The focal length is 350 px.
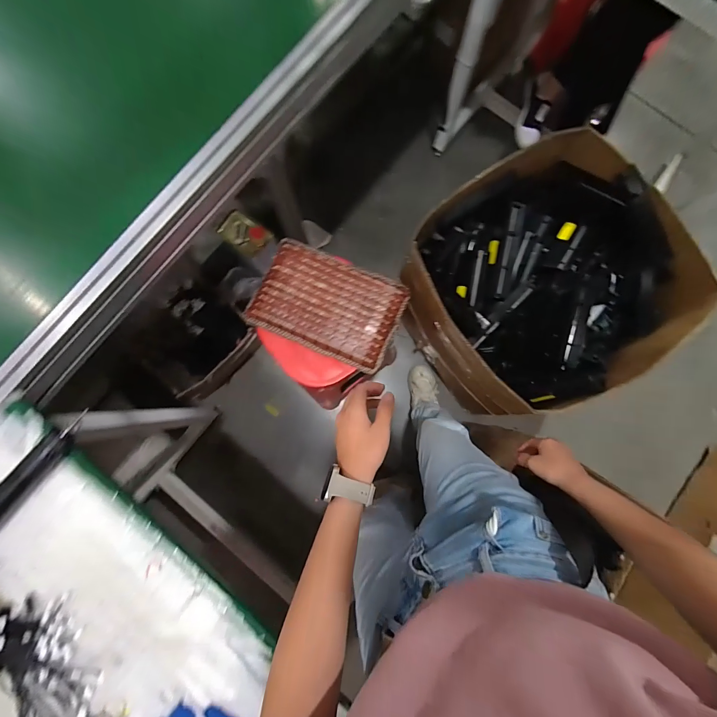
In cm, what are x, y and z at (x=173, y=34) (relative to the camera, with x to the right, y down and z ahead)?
(-62.8, -109.8, 117.0)

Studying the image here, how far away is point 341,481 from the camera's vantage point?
1.267 feet

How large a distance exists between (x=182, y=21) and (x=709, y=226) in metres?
2.04

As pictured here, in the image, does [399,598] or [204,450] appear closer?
[399,598]

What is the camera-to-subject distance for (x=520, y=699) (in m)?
0.18

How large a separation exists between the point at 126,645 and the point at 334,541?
0.38 meters

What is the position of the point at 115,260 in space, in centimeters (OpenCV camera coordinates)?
(-39.0, -15.6, 55.5)

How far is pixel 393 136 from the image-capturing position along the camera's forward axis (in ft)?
5.14

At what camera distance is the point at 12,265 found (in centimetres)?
81.2

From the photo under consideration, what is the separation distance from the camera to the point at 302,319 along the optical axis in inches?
32.04

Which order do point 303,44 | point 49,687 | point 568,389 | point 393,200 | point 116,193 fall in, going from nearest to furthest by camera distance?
point 49,687
point 303,44
point 568,389
point 116,193
point 393,200

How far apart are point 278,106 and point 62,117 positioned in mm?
762

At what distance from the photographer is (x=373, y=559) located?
1.886 feet

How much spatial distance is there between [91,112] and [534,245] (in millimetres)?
1291

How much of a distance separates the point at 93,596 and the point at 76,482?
0.16 metres

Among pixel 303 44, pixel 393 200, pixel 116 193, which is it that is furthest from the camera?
pixel 393 200

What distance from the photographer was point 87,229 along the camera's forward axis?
1.01 metres

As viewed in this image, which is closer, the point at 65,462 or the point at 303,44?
the point at 65,462

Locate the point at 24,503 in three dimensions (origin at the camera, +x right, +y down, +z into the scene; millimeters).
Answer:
(-474, 206, 491)

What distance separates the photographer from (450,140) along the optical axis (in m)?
1.39

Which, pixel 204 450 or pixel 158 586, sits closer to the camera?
pixel 158 586

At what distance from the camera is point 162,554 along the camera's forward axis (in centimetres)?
49.2

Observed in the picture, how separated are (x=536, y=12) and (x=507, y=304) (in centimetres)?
119.6
